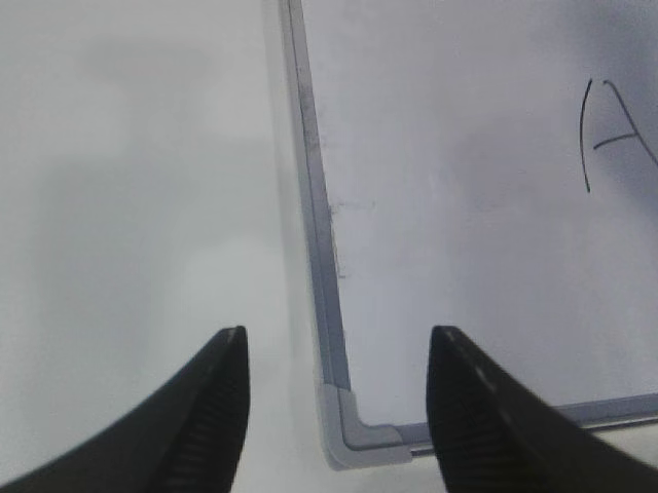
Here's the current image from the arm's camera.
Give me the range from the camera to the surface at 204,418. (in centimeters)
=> 8.5
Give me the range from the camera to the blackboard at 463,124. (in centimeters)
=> 39.7
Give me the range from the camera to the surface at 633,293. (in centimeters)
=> 35.1
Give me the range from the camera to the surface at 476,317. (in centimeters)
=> 33.5
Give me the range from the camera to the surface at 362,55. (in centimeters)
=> 41.6
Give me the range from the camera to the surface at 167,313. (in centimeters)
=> 32.2
